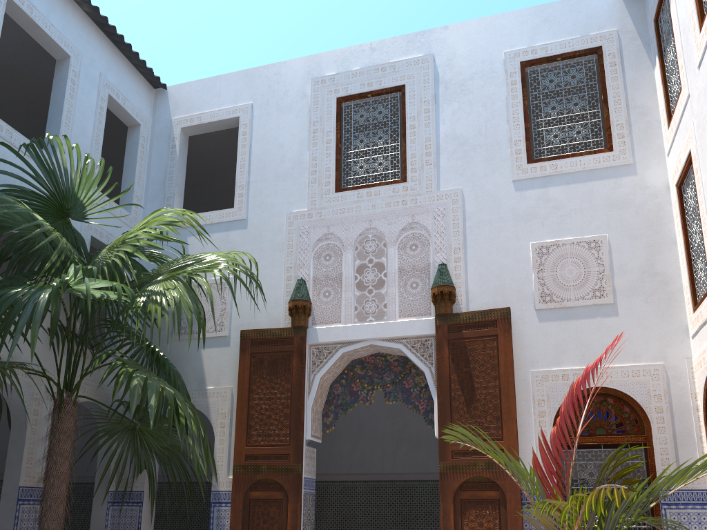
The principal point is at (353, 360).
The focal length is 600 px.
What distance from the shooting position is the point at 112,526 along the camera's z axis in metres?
5.19

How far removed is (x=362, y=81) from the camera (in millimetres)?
5531

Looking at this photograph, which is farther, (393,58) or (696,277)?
(393,58)

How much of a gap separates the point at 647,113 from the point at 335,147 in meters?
2.56

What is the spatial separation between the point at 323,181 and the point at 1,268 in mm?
5350

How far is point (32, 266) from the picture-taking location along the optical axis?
4.19 metres

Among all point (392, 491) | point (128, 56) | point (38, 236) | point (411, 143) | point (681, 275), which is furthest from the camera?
point (392, 491)

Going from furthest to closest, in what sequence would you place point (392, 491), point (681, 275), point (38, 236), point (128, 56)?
point (392, 491), point (128, 56), point (681, 275), point (38, 236)

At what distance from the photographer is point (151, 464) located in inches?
205

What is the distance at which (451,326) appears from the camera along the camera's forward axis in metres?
4.66

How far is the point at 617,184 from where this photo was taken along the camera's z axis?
463cm

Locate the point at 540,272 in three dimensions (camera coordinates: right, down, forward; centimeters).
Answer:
(144, -67, 463)

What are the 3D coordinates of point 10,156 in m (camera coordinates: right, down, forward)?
(-2.51, -1.49, 4.43)

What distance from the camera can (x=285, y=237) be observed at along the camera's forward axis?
5373 mm

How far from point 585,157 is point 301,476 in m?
3.35

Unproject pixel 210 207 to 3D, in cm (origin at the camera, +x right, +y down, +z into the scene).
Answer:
(-205, -220, 870)

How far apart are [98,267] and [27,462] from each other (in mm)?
1557

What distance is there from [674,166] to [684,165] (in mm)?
296

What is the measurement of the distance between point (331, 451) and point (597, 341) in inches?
161

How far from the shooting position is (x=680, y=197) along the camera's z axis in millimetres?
4272

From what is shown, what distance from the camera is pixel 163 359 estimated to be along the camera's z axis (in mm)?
4808

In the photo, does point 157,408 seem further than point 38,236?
Yes

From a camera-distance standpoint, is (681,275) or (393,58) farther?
(393,58)
